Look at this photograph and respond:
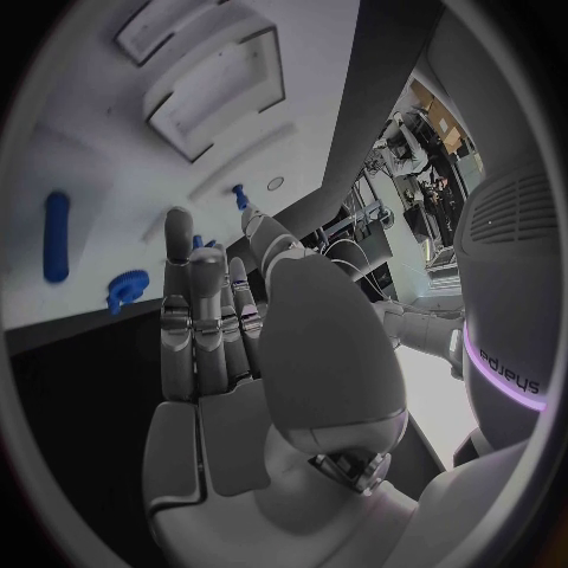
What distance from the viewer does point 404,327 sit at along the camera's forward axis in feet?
1.276

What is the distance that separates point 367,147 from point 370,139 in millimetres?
21

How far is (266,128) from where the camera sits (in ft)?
0.341

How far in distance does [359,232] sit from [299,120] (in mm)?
1547

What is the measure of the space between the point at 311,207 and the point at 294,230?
10.4cm

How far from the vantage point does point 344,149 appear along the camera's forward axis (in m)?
0.193

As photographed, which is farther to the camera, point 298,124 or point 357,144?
point 357,144

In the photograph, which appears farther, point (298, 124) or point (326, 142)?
point (326, 142)

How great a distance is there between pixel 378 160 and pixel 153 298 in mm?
3253

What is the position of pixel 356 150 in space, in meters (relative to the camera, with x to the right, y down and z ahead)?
(0.126, -0.174, 0.208)

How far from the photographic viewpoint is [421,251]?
8.080ft

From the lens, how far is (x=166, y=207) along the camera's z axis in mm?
117

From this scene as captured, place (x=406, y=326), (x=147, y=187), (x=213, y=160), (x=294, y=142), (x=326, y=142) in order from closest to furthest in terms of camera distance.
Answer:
(x=147, y=187) → (x=213, y=160) → (x=294, y=142) → (x=326, y=142) → (x=406, y=326)

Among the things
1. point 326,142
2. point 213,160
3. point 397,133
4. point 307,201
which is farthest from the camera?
point 397,133

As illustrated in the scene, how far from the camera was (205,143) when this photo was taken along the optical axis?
0.072 meters

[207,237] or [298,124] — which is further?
[207,237]

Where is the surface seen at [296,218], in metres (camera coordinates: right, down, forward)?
(0.041, -0.130, 0.381)

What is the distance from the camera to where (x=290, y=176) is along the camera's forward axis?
0.618 feet

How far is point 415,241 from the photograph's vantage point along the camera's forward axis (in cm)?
248.4

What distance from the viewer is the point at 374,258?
1.401 metres

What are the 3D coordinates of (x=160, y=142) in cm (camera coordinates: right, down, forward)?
(-7.4, -7.0, 6.7)

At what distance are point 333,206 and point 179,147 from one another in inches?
18.35

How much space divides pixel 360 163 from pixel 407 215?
3.225 meters
